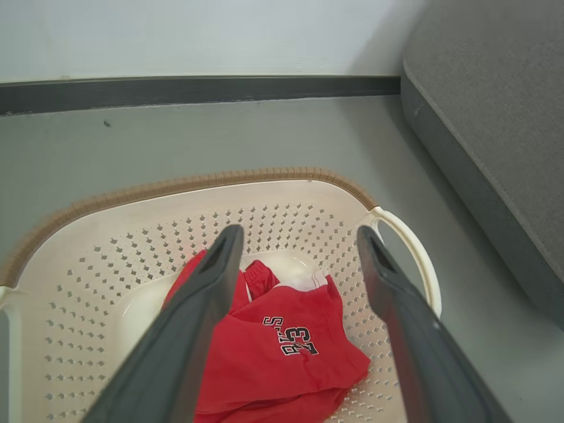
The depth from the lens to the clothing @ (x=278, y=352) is 254 millimetres.
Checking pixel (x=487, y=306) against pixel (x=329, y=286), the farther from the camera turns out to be pixel (x=487, y=306).
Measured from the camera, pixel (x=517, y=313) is 398 millimetres away.
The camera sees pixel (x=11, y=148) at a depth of 369 millimetres.
